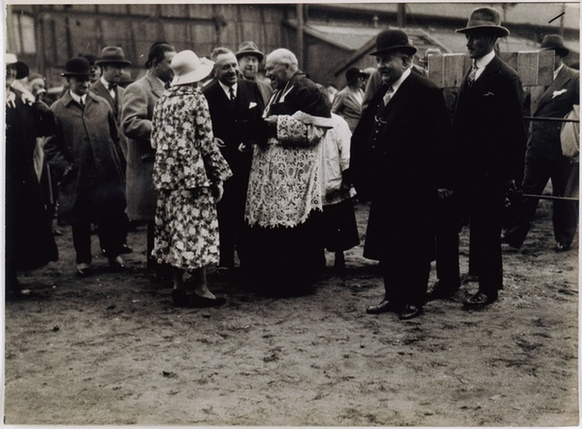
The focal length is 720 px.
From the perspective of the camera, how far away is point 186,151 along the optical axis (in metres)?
4.77

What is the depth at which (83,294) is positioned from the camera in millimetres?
5398

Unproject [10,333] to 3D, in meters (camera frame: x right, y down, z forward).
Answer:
(-1.68, 0.71, 4.28)

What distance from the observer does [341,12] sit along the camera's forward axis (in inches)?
392

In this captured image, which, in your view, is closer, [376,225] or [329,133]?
[376,225]

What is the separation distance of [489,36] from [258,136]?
5.63 feet

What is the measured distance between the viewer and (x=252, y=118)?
208 inches

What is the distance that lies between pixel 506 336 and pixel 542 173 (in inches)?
95.5

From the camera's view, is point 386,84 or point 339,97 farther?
point 339,97

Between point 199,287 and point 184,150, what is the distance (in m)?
1.01

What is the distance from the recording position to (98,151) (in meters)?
5.90

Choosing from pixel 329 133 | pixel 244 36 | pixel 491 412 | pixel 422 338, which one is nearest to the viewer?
pixel 491 412

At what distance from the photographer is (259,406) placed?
143 inches

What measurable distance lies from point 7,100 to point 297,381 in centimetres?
274

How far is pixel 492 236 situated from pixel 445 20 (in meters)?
2.34

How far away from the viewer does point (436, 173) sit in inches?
179

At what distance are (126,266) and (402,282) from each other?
2.65 meters

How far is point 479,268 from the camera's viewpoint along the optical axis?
493cm

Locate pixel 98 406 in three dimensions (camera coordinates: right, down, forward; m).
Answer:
(-0.99, 0.98, 3.68)

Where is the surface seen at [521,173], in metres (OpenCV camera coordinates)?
(1.49, -0.26, 4.65)

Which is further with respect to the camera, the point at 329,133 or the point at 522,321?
the point at 329,133

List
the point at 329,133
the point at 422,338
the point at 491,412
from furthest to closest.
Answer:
the point at 329,133 → the point at 422,338 → the point at 491,412

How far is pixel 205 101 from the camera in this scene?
4.82 metres
